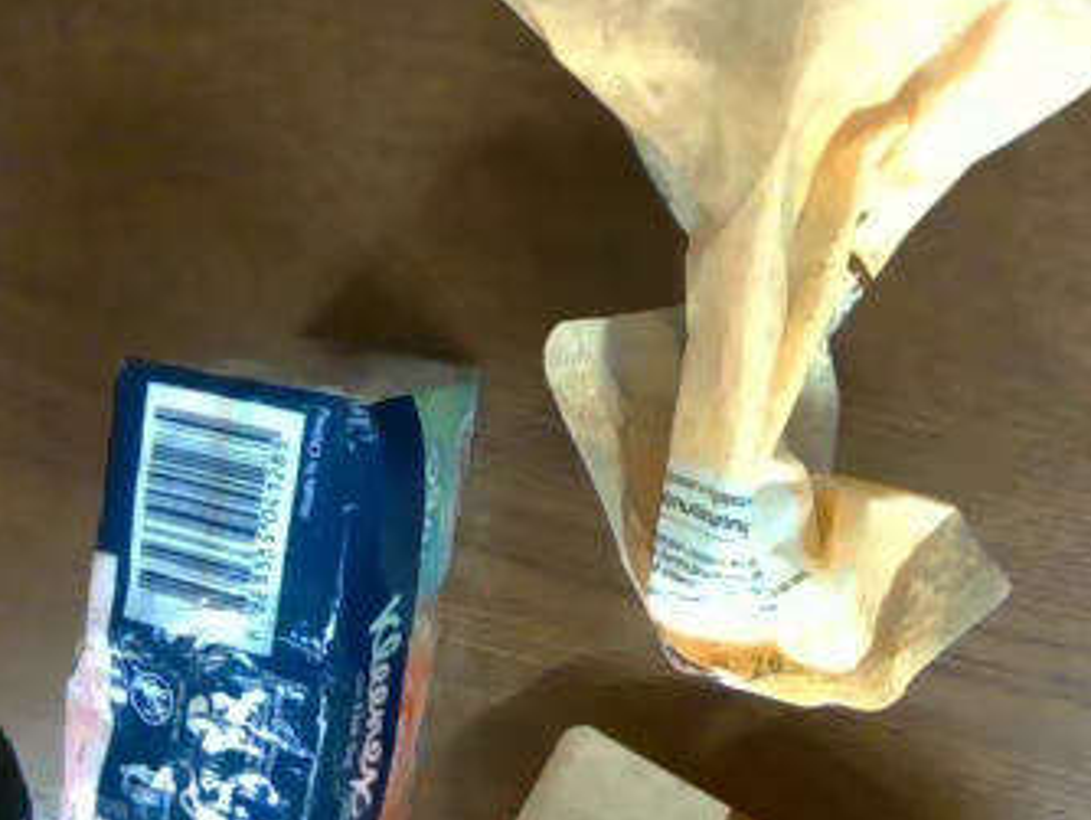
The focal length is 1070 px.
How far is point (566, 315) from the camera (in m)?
0.25
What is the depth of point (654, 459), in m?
0.20
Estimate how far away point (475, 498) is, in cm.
26.1
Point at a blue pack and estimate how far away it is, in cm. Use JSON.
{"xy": [279, 508], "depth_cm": 18.9}
